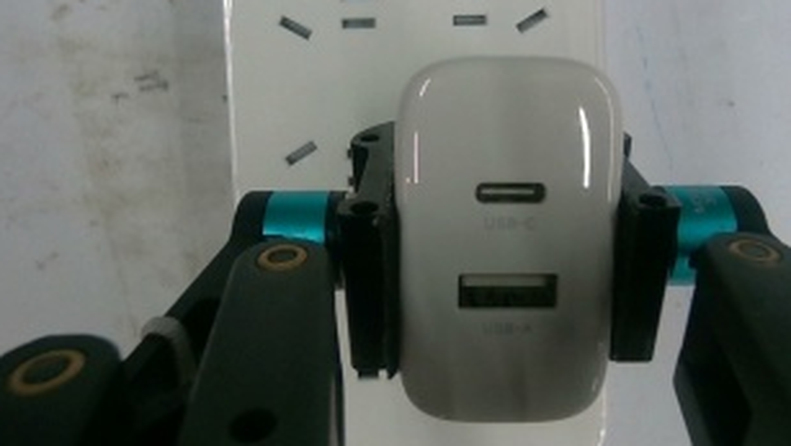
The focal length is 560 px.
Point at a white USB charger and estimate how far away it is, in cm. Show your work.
Pixel: (506, 264)
Edges: (507, 58), (507, 421)
Size in the image = 421 - 58 = 363 px
Actual size ≈ 6.0 cm
Distance from the camera = focal length × actual size / size in the image = 560 × 6.0 / 363 = 9.3 cm
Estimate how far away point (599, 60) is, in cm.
12.7
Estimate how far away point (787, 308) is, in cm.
6.5
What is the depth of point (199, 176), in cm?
15.6
